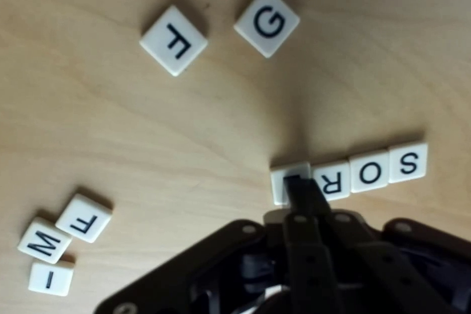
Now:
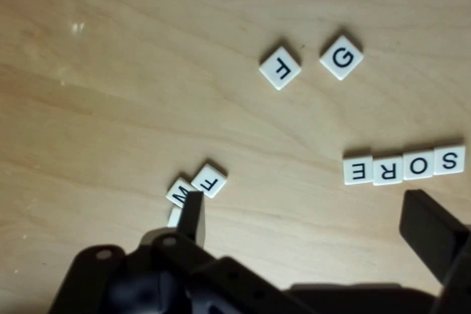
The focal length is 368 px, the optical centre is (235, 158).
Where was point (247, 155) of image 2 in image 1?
[140, 177]
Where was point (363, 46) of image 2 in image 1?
[298, 5]
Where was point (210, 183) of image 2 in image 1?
[86, 222]
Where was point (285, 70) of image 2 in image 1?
[183, 44]
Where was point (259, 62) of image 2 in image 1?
[140, 32]
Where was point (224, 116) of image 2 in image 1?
[95, 121]
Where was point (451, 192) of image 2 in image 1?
[415, 202]
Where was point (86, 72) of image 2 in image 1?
out of view
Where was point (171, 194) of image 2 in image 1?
[26, 243]
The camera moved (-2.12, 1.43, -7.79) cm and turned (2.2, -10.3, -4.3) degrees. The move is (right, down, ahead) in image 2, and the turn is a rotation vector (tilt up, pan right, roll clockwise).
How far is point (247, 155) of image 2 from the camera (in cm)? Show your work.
In image 1: (140, 177)
Lens distortion: small
Corrected for the turn = (140, 177) rotated by (-2.2, 10.3, 4.3) degrees = (206, 186)
Shift in x = 206 − 247 = -41 px
Pixels from centre = 206 − 235 = -29 px
Depth = (focal length × move right − pixels from centre × move ahead) ÷ shift = (368 × (-2.12) − (-29) × (-7.79)) ÷ (-41) = (-780.16 − 225.91) ÷ (-41) = -1006.07 ÷ (-41) = 24.5 cm
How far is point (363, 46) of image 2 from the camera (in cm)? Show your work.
In image 1: (298, 5)
Lens distortion: small
Corrected for the turn = (298, 5) rotated by (-2.2, 10.3, 4.3) degrees = (379, 22)
Shift in y = 22 − 46 = -24 px
Pixels from centre = 22 − 158 = -136 px
Depth = (focal length × move down − pixels from centre × move ahead) ÷ shift = (368 × 1.43 − (-136) × (-7.79)) ÷ (-24) = (526.24 − 1059.44) ÷ (-24) = -533.2 ÷ (-24) = 22.2 cm
